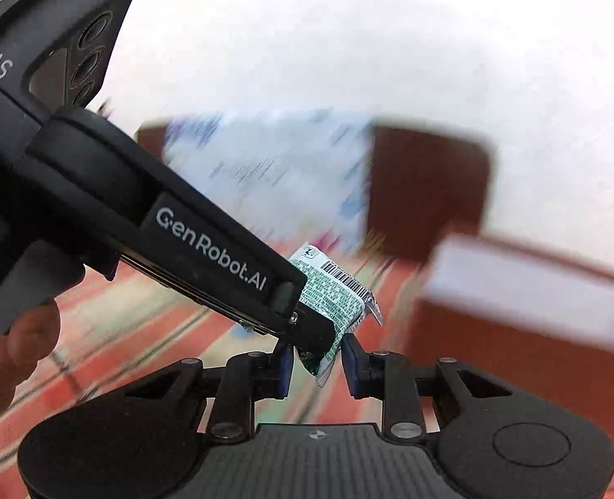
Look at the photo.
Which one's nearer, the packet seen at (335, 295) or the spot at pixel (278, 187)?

packet seen at (335, 295)

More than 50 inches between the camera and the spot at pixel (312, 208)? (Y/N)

N

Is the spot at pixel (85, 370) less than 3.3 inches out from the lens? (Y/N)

N

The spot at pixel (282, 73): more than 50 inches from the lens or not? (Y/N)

N

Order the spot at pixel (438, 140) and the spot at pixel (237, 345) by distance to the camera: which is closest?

spot at pixel (237, 345)

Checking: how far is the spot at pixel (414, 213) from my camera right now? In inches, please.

19.1

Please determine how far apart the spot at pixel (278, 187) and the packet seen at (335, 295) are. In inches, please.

18.0

